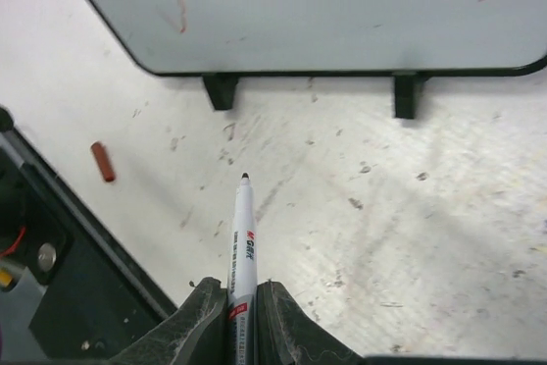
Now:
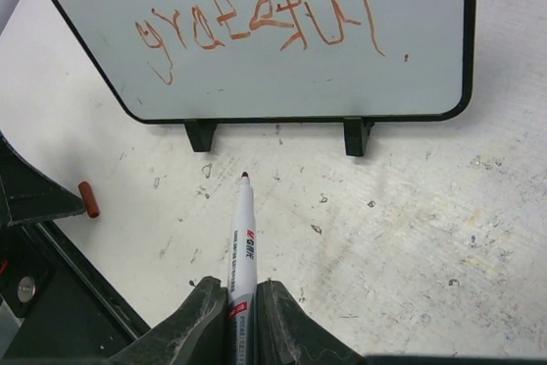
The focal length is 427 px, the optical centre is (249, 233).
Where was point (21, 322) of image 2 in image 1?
[44, 289]
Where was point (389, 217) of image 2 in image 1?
[444, 193]
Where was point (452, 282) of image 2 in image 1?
[518, 273]
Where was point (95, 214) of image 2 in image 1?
[110, 178]
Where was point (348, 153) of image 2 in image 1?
[396, 114]
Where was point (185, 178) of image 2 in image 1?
[206, 139]
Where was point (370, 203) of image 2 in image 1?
[420, 175]
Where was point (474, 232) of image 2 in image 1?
out of view
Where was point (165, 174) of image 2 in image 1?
[183, 134]
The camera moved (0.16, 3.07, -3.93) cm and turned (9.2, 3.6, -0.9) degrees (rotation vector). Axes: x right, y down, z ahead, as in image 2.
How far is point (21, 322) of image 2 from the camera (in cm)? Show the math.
Same point in image 1: (44, 289)
Lens distortion: small
With the camera's turn undone = (44, 289) rotated by (-9.2, -3.6, 0.9) degrees = (0, 360)
Shift in y = 360 - 322 = 38 px
Pixels from centre = 360 - 233 = 127 px
Depth = (focal length · move down - pixels from centre · move ahead) / shift = (427 · 3.07 - 127 · (-3.93)) / 38 = (1310.89 - (-499.11)) / 38 = 1810 / 38 = 47.6 cm
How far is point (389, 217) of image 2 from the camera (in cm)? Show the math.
Same point in image 1: (444, 193)
Lens distortion: small
With the camera's turn undone = (444, 193) rotated by (-9.2, -3.6, 0.9) degrees = (412, 265)
Shift in y = 265 - 217 = 48 px
Pixels from centre = 265 - 233 = 32 px
Depth = (focal length · move down - pixels from centre · move ahead) / shift = (427 · 3.07 - 32 · (-3.93)) / 48 = (1310.89 - (-125.76)) / 48 = 1436.65 / 48 = 29.9 cm
